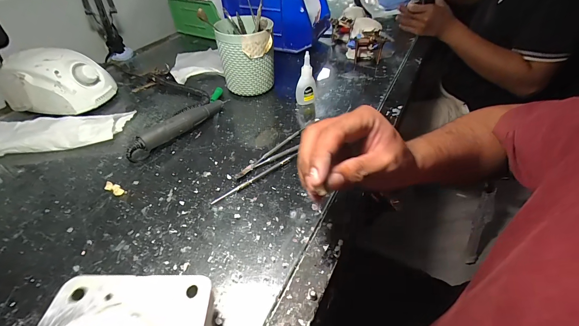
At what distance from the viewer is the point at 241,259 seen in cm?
27.4

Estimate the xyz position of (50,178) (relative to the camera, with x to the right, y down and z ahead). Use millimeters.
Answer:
(-309, 20, 357)

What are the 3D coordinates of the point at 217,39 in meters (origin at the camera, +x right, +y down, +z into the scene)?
(-0.114, -0.196, 0.438)

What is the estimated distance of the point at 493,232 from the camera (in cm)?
116.7

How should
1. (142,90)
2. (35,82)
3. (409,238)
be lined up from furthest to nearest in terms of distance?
(409,238), (142,90), (35,82)

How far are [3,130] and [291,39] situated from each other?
0.525m

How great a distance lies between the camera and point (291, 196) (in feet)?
1.086

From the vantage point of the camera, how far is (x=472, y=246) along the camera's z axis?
3.248 ft

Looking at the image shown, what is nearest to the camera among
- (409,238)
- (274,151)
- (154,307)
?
(154,307)

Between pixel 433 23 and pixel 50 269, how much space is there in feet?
2.748

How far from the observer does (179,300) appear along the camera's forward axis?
202 millimetres

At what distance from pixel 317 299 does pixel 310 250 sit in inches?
1.90

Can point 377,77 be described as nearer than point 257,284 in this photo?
No

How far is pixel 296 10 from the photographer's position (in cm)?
56.1

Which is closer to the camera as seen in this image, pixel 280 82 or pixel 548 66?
pixel 280 82

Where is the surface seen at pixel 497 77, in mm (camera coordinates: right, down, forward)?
(511, -209, 678)

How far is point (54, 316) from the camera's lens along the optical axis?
0.625ft

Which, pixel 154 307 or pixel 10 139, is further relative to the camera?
pixel 10 139

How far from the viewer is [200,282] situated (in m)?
0.213

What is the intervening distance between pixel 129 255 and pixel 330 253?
20.2 centimetres

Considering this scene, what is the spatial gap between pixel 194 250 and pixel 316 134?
17.3cm

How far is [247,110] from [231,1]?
29.9 cm

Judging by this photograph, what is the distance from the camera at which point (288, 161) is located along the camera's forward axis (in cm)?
37.1
